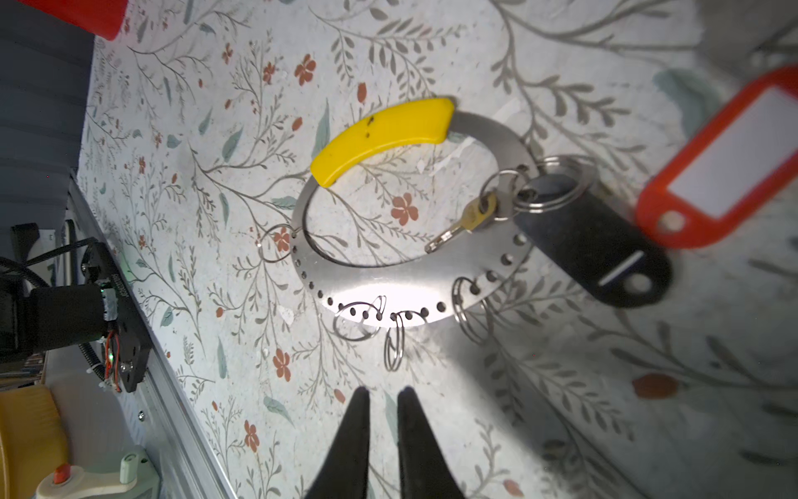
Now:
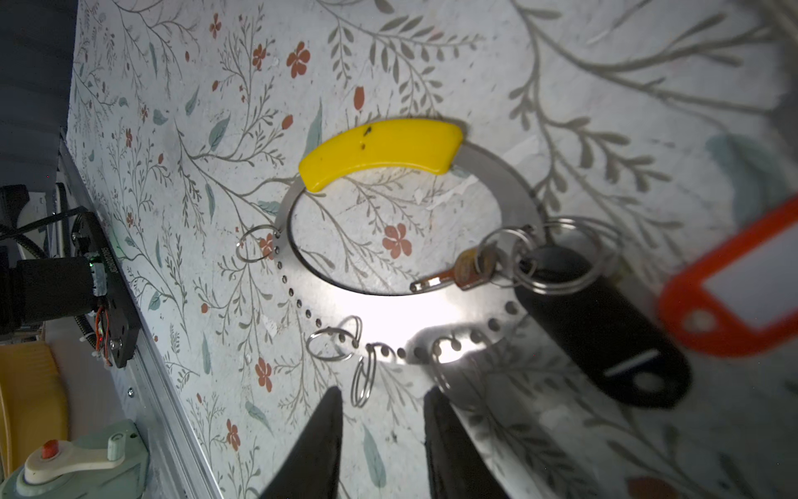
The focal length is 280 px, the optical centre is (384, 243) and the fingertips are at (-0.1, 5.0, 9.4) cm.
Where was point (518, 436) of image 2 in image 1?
[530, 365]
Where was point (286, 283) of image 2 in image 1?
[299, 268]
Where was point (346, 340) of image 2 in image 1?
[369, 315]
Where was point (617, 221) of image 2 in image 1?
[592, 153]
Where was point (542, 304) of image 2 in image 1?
[542, 228]
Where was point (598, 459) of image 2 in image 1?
[604, 369]
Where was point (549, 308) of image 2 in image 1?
[547, 230]
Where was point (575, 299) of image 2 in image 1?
[568, 215]
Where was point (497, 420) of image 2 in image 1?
[510, 354]
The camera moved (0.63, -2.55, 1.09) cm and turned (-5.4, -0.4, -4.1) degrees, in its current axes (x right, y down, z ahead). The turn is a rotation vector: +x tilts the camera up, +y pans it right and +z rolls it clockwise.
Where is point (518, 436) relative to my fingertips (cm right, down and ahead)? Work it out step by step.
Same point in image 1: (530, 365)
Lens distortion: small
With the camera's turn undone = (530, 365) rotated by (5.4, 0.4, 4.1) degrees = (519, 345)
Parallax in y = 345 − 436 = -91 px
Pixels from centre = 345 − 243 = 102 px
Depth = (focal length × move down − pixels from centre × move ahead) / parallax = (280 × (-2.55) − 102 × 1.09) / (-91) = (-714 − 111.18) / (-91) = -825.18 / (-91) = 9.1 cm
Right of the camera ≈ 4.4 cm
Down from the camera ≈ 5.9 cm
Offset = (right, down, depth) − fingertips = (4.4, 5.9, 9.1) − (-0.1, 5.0, 9.4) = (4.5, 0.9, -0.3) cm
If I closed now, would that point be between the fingertips? maybe
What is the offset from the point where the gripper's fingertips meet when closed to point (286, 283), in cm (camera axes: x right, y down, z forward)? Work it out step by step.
Same point in image 1: (299, 268)
Lens distortion: small
With the camera's turn undone = (299, 268) rotated by (5.4, 0.4, 4.1) degrees = (301, 236)
Parallax in y = 236 − 283 = -47 px
Pixels from centre = 236 − 243 = -7 px
Depth = (focal length × move down − pixels from centre × move ahead) / parallax = (280 × (-2.55) − (-7) × 1.09) / (-47) = (-714 − (-7.63)) / (-47) = -706.37 / (-47) = 15.0 cm
Right of the camera ≈ -5.3 cm
Down from the camera ≈ 2.0 cm
Offset = (right, down, depth) − fingertips = (-5.3, 2.0, 15.0) − (-0.1, 5.0, 9.4) = (-5.2, -3.0, 5.6) cm
If I closed now, would that point be between the fingertips? no
